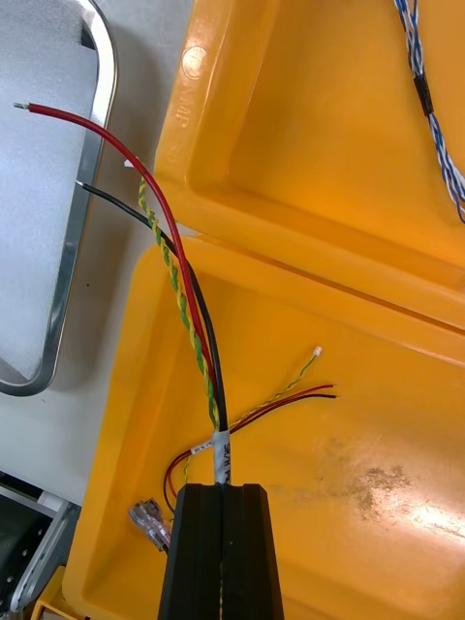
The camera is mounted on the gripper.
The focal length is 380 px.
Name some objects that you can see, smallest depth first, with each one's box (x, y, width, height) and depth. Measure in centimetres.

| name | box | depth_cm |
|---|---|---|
| blue white twisted cable | [393, 0, 72, 224] | 18.7 |
| metal tray | [0, 0, 116, 396] | 18.9 |
| yellow plastic bin | [156, 0, 309, 330] | 21.2 |
| yellow plastic bin | [63, 238, 402, 382] | 27.6 |

